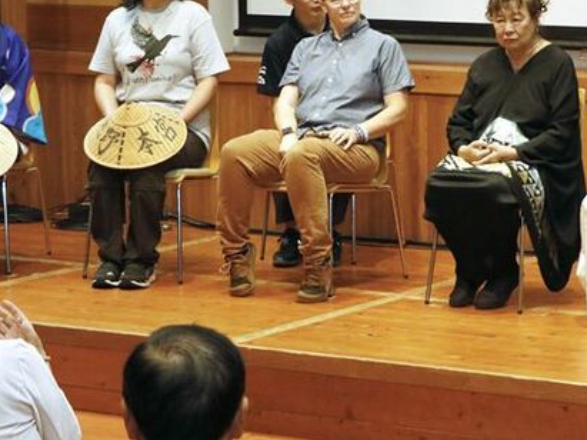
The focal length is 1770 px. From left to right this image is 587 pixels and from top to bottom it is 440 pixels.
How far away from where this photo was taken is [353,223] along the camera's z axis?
705 cm

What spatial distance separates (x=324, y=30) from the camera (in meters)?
6.88

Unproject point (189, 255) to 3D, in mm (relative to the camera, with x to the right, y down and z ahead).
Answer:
(-438, 148, 7496)

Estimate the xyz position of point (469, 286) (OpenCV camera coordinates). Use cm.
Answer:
(63, 24, 635)

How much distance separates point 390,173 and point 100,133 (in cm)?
132

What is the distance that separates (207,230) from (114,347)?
2087mm

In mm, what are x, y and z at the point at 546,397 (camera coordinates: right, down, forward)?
(751, 529, 5236)

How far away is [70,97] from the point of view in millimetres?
8472

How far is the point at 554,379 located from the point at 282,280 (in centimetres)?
189

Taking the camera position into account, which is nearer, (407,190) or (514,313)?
(514,313)

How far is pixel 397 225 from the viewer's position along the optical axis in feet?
22.5

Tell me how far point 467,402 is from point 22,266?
260 cm

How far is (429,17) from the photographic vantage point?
299 inches

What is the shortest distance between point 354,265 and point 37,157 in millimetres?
2117

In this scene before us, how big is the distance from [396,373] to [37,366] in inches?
81.2

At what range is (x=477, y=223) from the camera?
621cm

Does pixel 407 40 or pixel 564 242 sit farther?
pixel 407 40

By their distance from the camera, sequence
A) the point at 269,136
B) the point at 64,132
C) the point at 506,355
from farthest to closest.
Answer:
the point at 64,132, the point at 269,136, the point at 506,355

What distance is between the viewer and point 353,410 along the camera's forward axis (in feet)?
18.5

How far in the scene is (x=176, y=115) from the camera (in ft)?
22.4

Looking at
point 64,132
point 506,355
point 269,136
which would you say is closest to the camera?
point 506,355

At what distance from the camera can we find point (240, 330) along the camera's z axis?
601 cm
